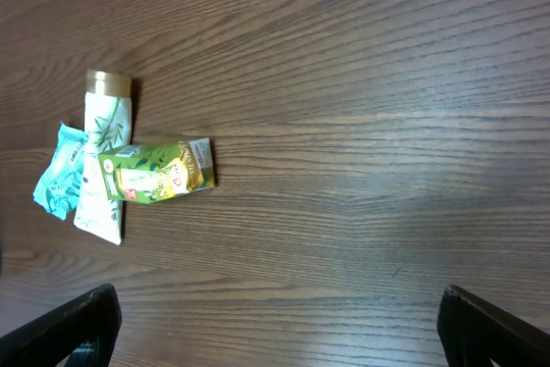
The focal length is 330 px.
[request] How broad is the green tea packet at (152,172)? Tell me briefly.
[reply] I'd say 6.1 centimeters.
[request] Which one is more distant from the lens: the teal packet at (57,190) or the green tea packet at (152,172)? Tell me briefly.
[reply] That's the teal packet.
